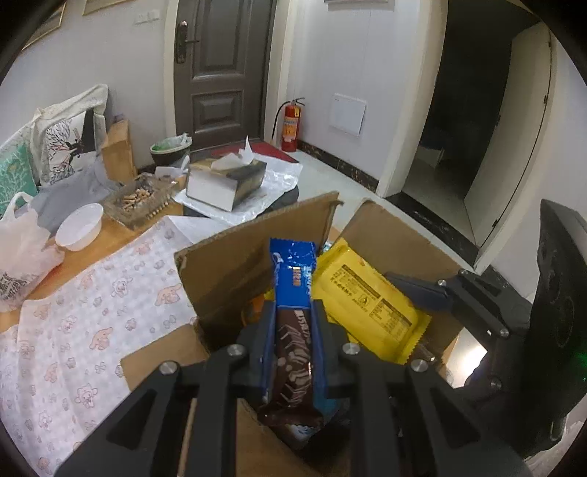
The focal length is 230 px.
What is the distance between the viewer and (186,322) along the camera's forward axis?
264 mm

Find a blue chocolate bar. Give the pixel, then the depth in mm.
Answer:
(293, 289), 125 mm

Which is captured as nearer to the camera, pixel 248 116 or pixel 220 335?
pixel 220 335

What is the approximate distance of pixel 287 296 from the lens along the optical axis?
121 millimetres

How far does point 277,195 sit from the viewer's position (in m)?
0.439

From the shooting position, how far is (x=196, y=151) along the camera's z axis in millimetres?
1786

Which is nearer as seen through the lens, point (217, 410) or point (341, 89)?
point (217, 410)

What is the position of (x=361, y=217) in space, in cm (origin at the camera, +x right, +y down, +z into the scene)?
(6.5, -2.9, 20.5)

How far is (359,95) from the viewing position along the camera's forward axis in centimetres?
127.8

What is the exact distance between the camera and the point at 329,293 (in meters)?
0.143

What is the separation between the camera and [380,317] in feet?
0.444

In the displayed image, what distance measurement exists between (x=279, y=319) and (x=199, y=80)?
2.029 meters

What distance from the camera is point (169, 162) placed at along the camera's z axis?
1115 millimetres

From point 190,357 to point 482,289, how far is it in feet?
0.710

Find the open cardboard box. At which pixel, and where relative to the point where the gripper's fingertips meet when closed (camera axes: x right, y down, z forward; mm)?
(256, 257), offset (-25, -29, 24)

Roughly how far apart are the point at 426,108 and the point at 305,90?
103.6cm

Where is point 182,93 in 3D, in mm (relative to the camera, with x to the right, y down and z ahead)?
(-892, -1251, 1336)

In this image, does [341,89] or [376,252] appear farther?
[341,89]

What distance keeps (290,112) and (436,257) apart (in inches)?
75.02
